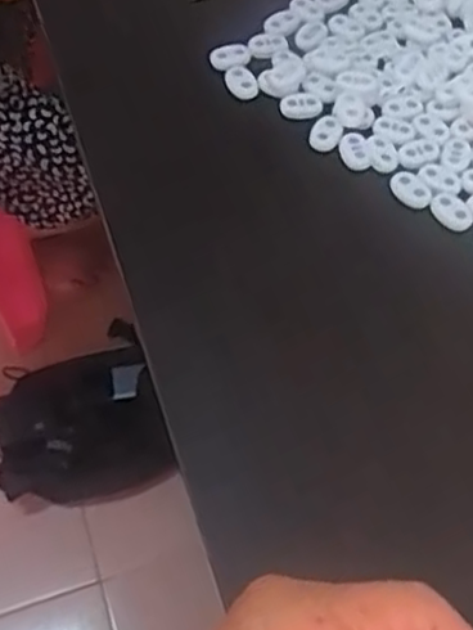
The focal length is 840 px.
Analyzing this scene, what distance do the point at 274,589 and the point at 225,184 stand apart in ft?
1.16

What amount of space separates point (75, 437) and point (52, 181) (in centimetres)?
34.3

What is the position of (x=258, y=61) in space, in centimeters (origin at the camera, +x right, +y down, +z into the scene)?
(1.3, -14.3, 46.7)

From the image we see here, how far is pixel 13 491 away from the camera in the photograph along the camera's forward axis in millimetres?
1082

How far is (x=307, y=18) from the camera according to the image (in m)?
0.48

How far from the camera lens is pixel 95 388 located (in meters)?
1.13

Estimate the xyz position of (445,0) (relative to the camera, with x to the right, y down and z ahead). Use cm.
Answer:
(12.3, -18.5, 48.4)

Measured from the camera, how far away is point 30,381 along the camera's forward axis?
1.15 m

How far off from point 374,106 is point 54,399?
78.2 centimetres

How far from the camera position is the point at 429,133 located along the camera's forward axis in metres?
0.43

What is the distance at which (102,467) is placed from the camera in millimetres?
1099

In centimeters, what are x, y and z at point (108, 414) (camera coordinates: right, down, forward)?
(-16.9, 13.0, 112.0)

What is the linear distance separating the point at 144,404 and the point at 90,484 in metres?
0.12

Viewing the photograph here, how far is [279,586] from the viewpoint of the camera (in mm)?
234

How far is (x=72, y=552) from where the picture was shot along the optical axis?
1.13 metres

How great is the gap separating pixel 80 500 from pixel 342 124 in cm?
79.9

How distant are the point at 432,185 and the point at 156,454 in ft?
2.50

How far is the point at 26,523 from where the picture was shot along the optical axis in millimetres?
1130
